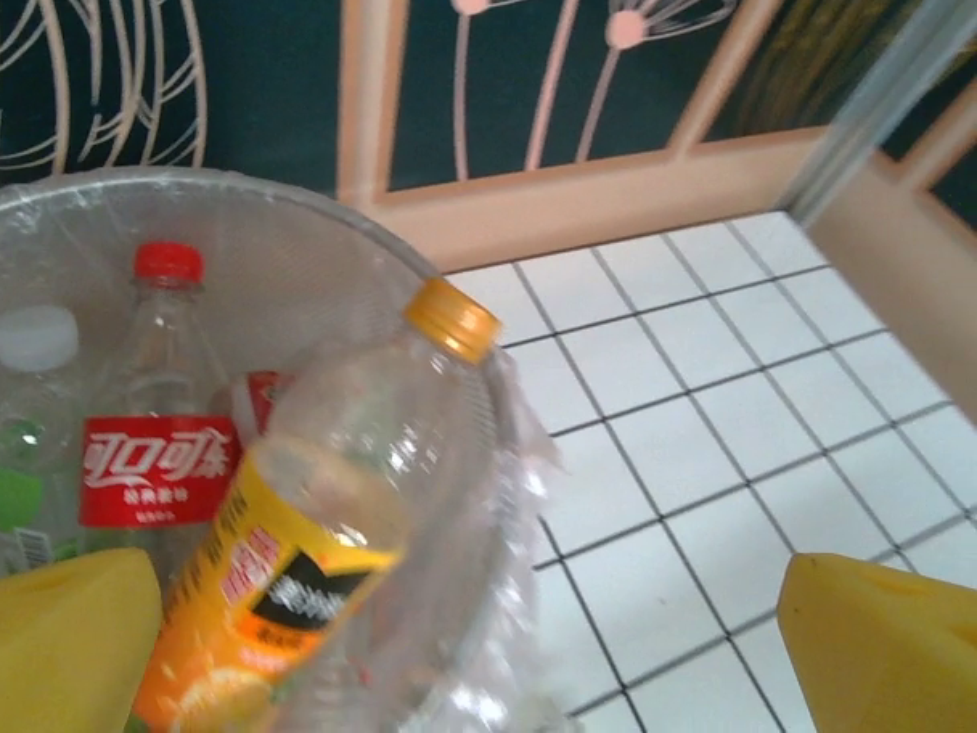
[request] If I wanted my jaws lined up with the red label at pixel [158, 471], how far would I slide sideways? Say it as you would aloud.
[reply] One hundred twenty-seven millimetres to the left
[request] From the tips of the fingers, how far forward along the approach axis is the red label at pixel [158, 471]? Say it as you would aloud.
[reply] One hundred forty-three millimetres
